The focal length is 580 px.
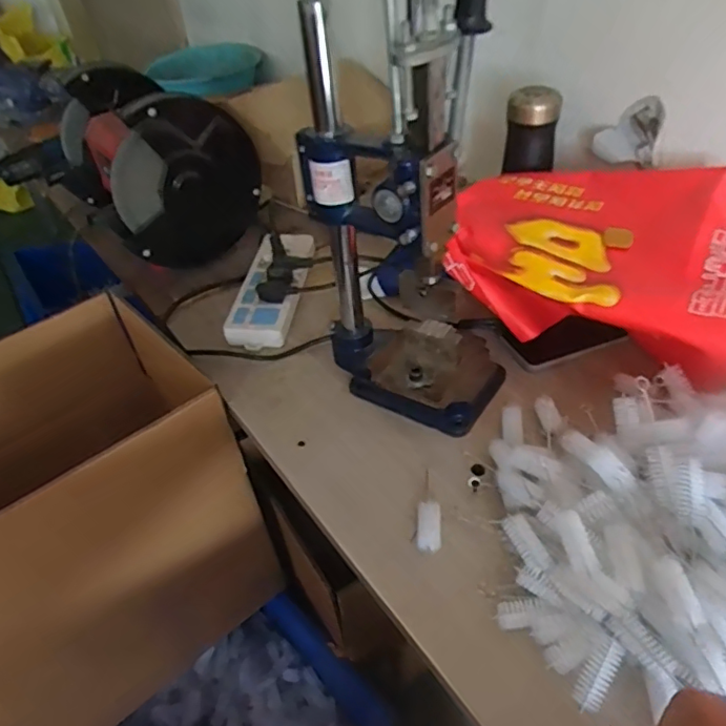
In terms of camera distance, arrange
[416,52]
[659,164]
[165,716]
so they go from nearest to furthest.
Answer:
[416,52] → [659,164] → [165,716]

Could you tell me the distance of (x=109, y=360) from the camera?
871mm

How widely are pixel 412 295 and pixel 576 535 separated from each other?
0.271m

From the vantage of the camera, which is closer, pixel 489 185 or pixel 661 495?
pixel 661 495

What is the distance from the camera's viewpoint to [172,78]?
4.957 ft

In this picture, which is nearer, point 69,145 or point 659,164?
point 659,164

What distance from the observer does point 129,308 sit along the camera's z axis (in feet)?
2.693

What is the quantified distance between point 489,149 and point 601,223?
1.144 feet

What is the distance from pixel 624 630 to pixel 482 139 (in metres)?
0.803

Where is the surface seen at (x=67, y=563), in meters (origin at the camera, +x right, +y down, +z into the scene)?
(-0.312, 0.213, 0.607)

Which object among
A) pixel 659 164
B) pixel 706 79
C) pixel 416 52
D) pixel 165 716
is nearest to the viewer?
pixel 416 52

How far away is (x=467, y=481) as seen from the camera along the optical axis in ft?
1.837

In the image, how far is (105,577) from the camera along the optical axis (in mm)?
652

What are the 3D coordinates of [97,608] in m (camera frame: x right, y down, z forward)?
(-0.311, 0.288, 0.669)

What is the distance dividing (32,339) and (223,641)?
62.2 cm

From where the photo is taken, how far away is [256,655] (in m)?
1.045

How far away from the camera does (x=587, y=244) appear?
2.214 ft

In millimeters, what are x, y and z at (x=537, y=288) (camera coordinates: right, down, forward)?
(186, -79, 627)

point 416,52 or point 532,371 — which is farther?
point 532,371

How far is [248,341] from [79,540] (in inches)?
11.93

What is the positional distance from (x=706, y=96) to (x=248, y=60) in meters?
1.215

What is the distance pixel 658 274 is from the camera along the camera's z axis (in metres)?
0.610

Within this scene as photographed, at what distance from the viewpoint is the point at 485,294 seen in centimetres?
66.9
